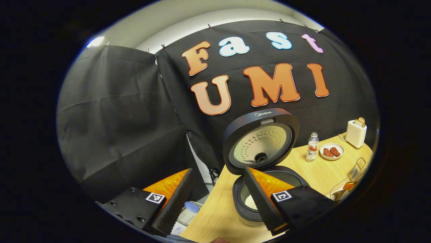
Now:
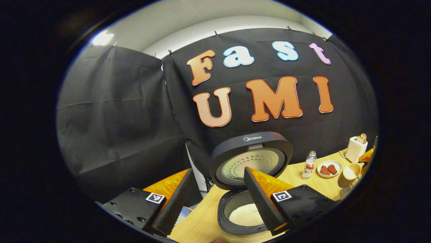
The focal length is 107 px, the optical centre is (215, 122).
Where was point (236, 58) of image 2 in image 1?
[232, 48]
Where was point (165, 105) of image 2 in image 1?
[163, 98]
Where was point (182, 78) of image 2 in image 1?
[178, 70]
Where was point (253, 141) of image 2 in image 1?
[264, 116]
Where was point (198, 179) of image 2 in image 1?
[202, 171]
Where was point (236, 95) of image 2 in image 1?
[234, 82]
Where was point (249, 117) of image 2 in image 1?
[248, 103]
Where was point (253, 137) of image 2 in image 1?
[264, 112]
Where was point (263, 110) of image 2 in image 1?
[262, 95]
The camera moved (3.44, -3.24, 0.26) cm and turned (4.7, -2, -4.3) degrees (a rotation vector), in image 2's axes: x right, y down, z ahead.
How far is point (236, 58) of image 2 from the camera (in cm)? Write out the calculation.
Same point in image 1: (232, 48)
Lens distortion: too large to triangulate
Depth: about 66.9 cm
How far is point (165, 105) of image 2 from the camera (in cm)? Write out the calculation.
Same point in image 1: (163, 98)
Lens distortion: too large to triangulate
Depth: about 91.8 cm
